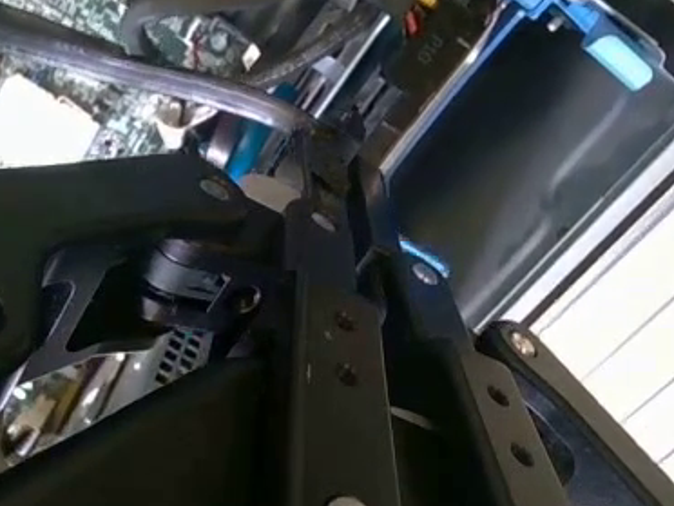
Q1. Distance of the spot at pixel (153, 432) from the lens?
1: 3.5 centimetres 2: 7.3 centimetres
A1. 2

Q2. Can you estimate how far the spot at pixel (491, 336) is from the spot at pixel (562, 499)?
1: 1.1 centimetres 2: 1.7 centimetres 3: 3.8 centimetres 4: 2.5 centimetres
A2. 3

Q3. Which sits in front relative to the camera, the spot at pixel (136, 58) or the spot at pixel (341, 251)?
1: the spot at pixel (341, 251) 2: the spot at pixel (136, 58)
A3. 1

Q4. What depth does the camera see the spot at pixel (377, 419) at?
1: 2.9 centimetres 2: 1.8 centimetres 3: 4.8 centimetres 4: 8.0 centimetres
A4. 4

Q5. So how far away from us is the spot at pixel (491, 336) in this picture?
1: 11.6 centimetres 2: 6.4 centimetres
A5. 1

